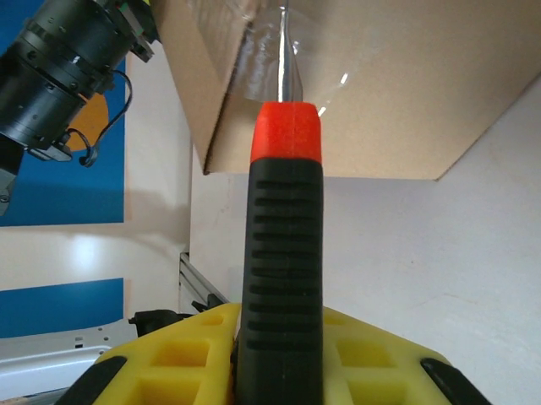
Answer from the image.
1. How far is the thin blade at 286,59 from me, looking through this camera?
Roughly 79 mm
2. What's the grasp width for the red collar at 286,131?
Roughly 14 mm
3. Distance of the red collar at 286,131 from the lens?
Roughly 67 mm
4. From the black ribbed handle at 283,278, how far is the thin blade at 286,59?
Roughly 52 mm
